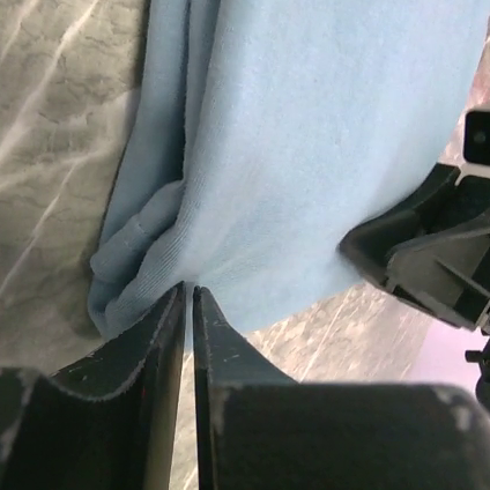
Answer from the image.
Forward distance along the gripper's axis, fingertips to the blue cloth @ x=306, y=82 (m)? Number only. 0.059
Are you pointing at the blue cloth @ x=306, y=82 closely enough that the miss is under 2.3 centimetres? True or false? false
